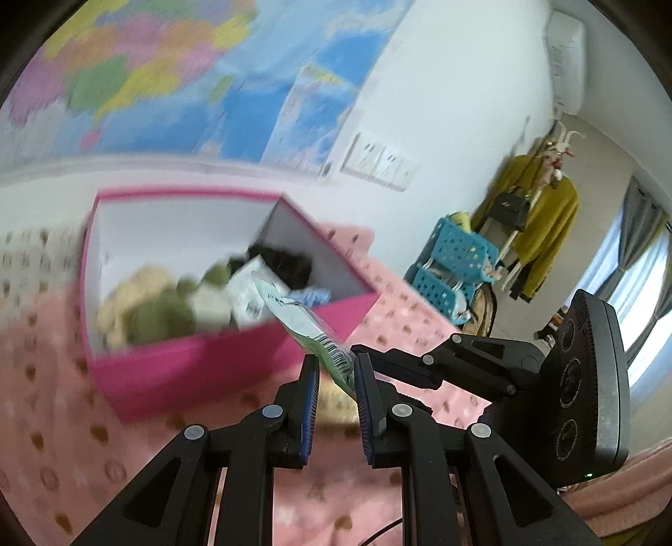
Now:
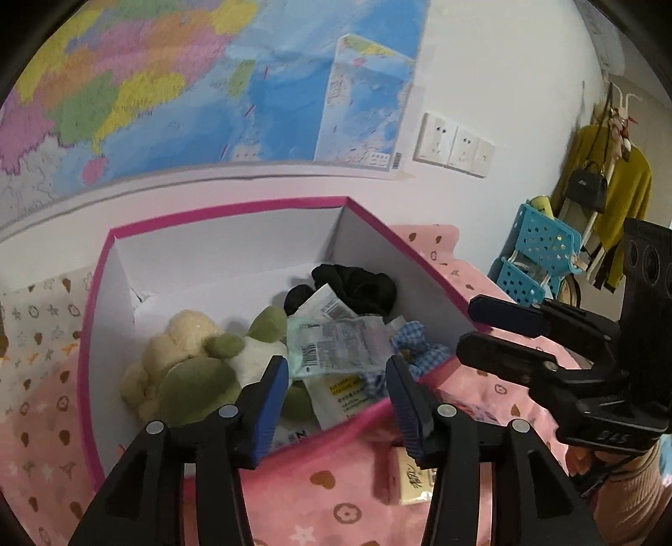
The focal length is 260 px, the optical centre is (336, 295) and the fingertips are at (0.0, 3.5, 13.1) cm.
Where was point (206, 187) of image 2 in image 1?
[175, 172]
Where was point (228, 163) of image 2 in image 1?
[196, 155]
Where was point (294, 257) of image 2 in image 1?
[233, 237]
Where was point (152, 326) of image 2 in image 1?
[116, 283]
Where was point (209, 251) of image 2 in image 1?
[170, 224]
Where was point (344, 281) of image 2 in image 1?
[272, 255]
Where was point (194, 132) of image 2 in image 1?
[176, 124]
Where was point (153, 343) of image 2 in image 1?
[121, 292]
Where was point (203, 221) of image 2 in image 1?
[169, 199]
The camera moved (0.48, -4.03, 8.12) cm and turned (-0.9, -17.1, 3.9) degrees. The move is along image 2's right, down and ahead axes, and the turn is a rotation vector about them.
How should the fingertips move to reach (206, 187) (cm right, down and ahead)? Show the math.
Same point in image 1: (175, 172)
Lens distortion: too large to triangulate
Depth ≈ 25.6 cm
Right of the camera ≈ -15.2 cm
Down from the camera ≈ -12.6 cm
Offset = (right, down, depth) − fingertips = (-15.2, -12.6, 25.6) − (0.0, 3.5, 13.1) = (-15.2, -16.1, 12.5) cm
Between the fingers? no
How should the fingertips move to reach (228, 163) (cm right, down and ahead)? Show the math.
Same point in image 1: (196, 155)
Lens distortion: too large to triangulate
Depth ≈ 25.1 cm
Right of the camera ≈ -12.4 cm
Down from the camera ≈ -15.1 cm
Offset = (right, down, depth) − fingertips = (-12.4, -15.1, 25.1) − (0.0, 3.5, 13.1) = (-12.4, -18.6, 12.0) cm
Between the fingers? no
